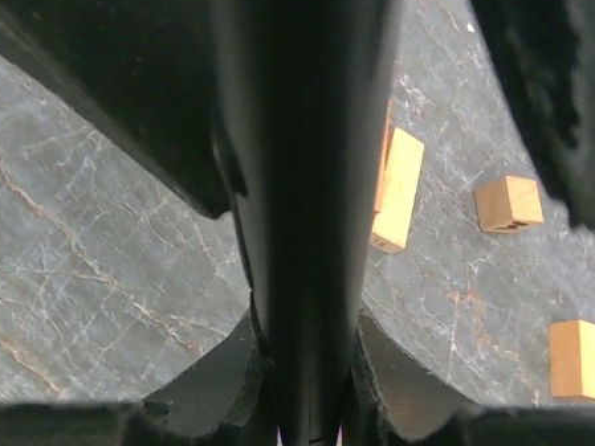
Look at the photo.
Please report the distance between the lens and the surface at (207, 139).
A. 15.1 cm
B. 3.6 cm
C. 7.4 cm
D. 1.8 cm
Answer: C. 7.4 cm
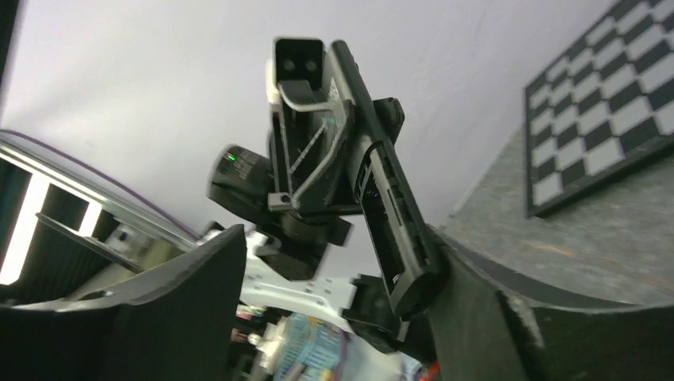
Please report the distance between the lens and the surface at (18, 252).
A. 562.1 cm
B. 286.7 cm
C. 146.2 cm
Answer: B. 286.7 cm
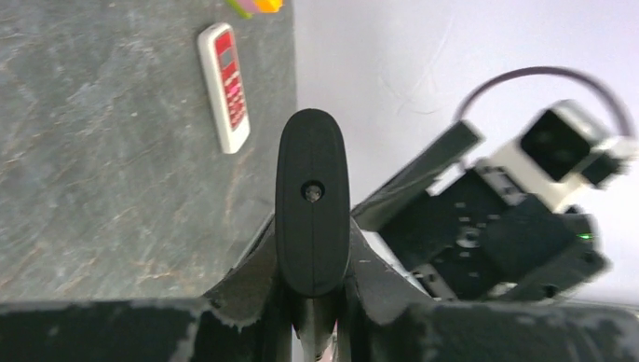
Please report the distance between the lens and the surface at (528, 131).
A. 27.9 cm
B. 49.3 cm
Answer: A. 27.9 cm
